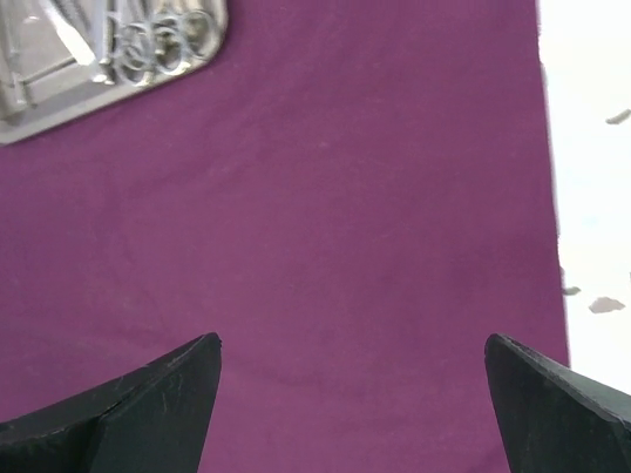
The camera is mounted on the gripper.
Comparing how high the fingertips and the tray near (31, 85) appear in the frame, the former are lower.
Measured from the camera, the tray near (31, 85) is 33.7 centimeters away.
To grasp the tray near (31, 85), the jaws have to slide left.
